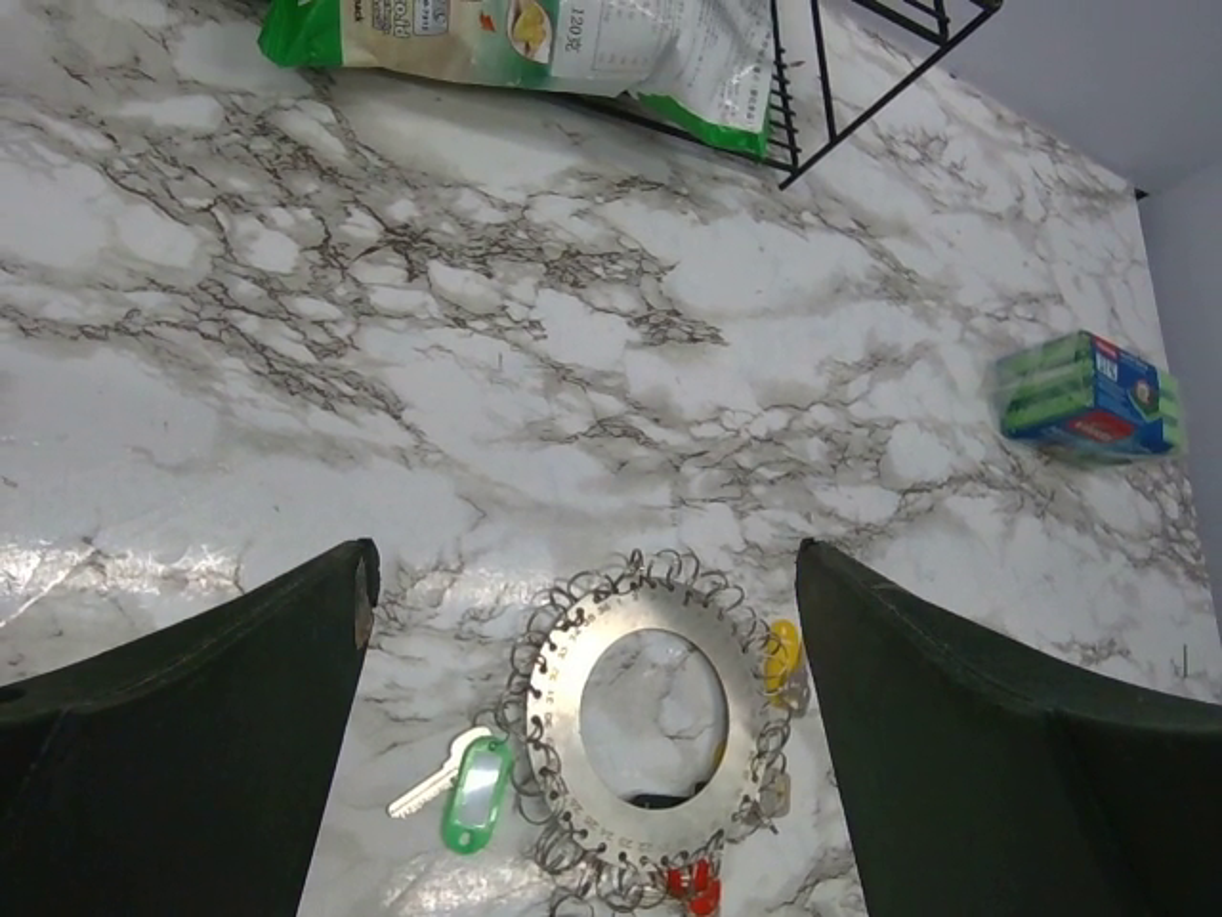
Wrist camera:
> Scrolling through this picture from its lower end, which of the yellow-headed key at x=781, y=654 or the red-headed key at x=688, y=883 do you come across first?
the red-headed key
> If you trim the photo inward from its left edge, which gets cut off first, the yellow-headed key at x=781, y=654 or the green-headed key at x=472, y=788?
the green-headed key
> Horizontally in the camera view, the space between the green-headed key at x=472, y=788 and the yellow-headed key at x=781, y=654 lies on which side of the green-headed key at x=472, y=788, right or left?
right
